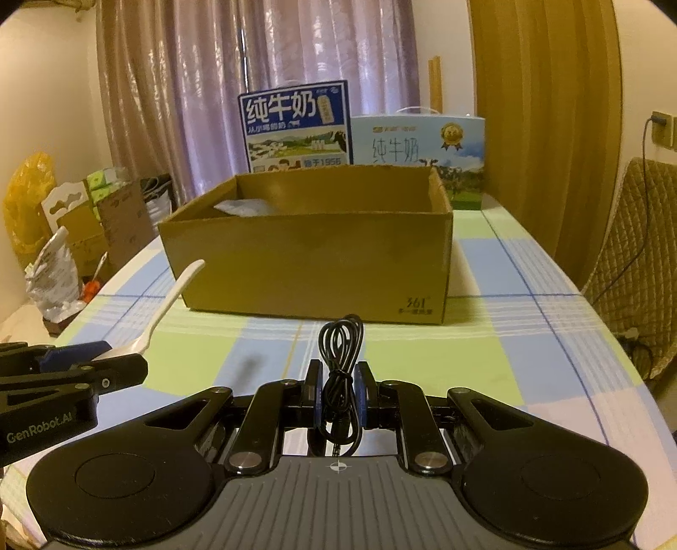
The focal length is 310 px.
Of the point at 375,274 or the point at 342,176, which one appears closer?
the point at 375,274

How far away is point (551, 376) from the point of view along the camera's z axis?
254 millimetres

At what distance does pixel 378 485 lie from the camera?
0.051m

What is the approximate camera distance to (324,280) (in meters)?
0.334

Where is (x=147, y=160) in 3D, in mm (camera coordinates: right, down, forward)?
(-1151, -804, 1568)

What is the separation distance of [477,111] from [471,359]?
24.98 inches

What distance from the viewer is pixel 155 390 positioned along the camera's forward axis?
0.285 m

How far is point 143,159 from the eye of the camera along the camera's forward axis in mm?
1568

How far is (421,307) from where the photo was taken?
0.332 meters

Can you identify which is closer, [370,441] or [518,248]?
[370,441]

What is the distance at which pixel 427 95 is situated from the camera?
1.031 metres

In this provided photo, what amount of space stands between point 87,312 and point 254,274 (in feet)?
1.151

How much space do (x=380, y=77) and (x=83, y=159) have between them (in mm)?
1801

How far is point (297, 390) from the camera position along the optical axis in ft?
0.323

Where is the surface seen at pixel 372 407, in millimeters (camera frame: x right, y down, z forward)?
(11, 35, 92)

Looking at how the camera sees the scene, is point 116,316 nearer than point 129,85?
Yes

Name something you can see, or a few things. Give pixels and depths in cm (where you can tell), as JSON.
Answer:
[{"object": "pale packet", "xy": [245, 207], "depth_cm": 39.4}, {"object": "coiled black cable", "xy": [339, 360]}]

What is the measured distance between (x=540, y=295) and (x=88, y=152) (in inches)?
90.94
